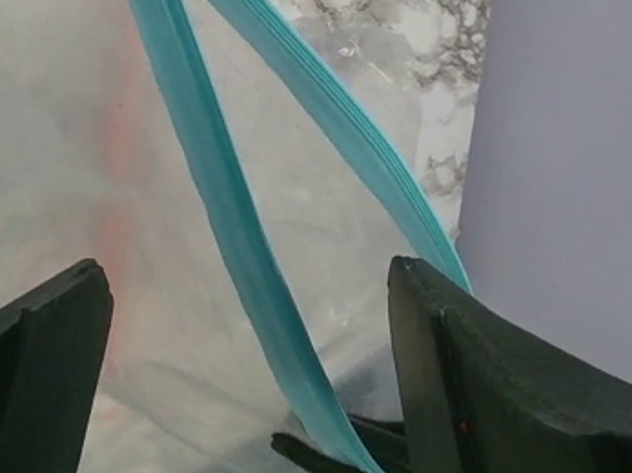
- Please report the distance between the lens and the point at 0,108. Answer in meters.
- 0.34 meters
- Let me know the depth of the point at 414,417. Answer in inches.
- 5 inches
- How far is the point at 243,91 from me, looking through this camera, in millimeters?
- 479 millimeters
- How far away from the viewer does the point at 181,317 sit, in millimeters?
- 493 millimeters
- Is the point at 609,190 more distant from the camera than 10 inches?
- yes
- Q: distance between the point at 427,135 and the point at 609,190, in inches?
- 8 inches
